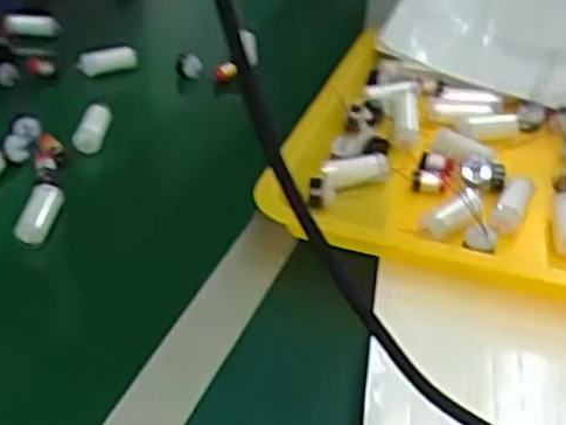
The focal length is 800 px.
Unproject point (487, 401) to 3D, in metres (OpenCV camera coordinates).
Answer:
(0.112, 0.103, 0.436)

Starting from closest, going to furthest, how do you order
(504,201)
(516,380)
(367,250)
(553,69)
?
(516,380)
(367,250)
(504,201)
(553,69)

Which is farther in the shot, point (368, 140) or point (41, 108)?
point (41, 108)

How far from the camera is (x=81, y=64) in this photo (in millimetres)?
791

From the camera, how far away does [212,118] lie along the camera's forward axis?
2.794ft

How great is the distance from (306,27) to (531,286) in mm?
532

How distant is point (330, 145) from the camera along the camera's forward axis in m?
0.605

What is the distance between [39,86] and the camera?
0.839 meters

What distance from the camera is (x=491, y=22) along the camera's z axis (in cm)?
69.6

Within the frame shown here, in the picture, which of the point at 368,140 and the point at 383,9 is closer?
the point at 368,140

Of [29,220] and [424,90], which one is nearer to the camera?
[29,220]

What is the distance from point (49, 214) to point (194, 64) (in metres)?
0.284

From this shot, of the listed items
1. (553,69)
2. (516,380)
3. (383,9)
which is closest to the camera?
(516,380)

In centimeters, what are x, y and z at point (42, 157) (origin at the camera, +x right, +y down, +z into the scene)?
(-19.7, -4.6, 66.0)

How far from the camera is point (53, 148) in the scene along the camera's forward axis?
67.1 centimetres

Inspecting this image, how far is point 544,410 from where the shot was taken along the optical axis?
42.8 centimetres

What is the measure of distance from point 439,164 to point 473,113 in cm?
8.0

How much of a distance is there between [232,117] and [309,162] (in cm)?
24.4

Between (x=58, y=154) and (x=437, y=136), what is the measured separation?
31.3cm

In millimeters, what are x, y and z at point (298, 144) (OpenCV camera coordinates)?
(12, -53, 621)

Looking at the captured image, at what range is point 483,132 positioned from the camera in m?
0.642

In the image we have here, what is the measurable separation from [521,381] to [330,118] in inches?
10.16

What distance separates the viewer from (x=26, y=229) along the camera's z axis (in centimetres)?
56.9
